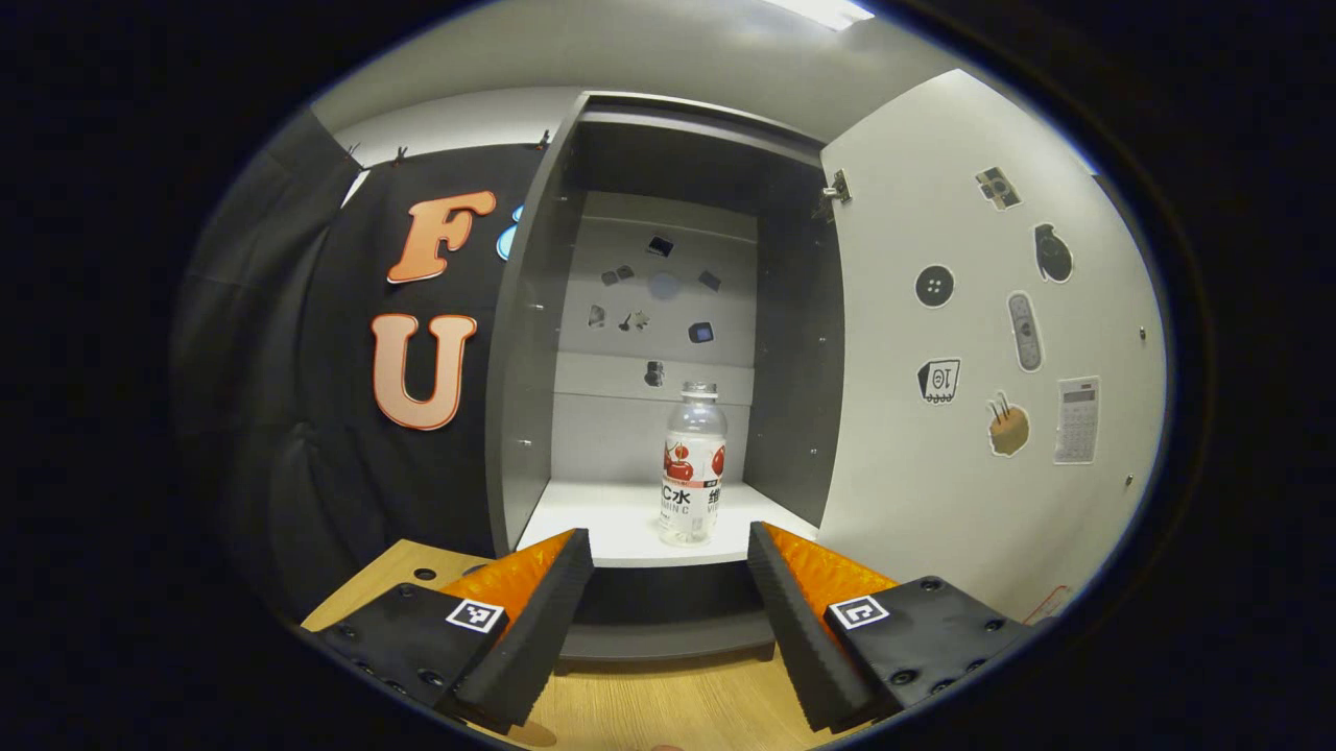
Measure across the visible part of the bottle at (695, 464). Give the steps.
Actual size ≈ 6.4 cm
Opposite edges: (663, 461), (725, 467)
Size in the image = √((725 − 663)² + (467 − 461)²) = 62 px
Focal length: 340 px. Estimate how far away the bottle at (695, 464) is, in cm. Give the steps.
Distance = focal length × actual size ÷ size in the image = 340 × 6.4 ÷ 62 = 35.1 cm
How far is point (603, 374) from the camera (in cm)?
58.2
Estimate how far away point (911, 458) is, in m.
0.245
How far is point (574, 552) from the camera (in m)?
0.120
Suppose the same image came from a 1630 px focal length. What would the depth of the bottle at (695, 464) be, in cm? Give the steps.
Distance = focal length × actual size ÷ size in the image = 1630 × 6.4 ÷ 62 = 168.3 cm
